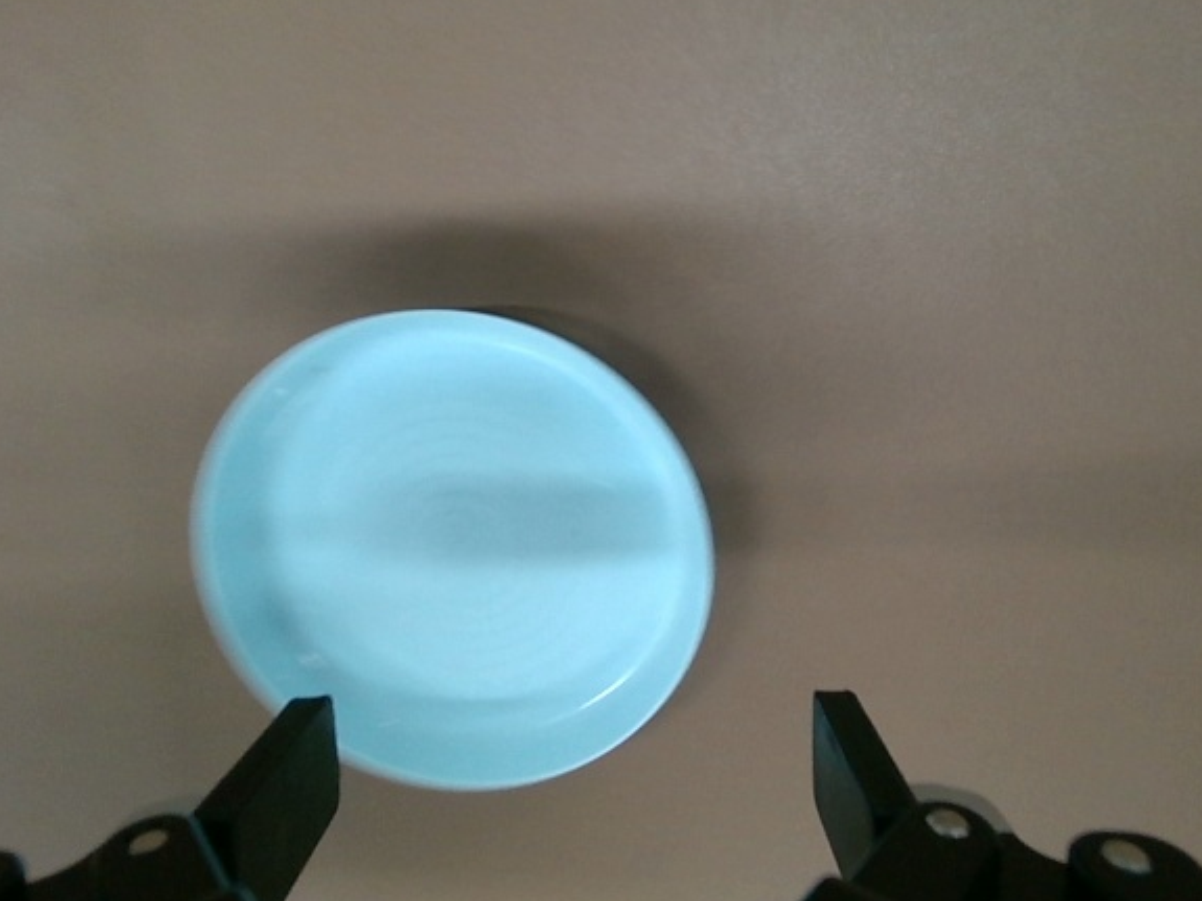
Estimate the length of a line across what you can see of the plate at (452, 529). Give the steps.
True size ≈ 18.0 cm
Edge pixels: (237, 397), (668, 696)
Size in pixels = √((668 − 237)² + (696 − 397)²) = 525 px
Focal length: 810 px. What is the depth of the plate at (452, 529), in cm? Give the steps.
Depth = focal length × true size ÷ size in pixels = 810 × 18.0 ÷ 525 = 27.8 cm
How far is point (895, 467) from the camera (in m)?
0.28
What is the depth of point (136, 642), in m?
0.32
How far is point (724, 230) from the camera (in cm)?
26.6
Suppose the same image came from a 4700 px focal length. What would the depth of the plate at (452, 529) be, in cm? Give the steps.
Depth = focal length × true size ÷ size in pixels = 4700 × 18.0 ÷ 525 = 161.1 cm
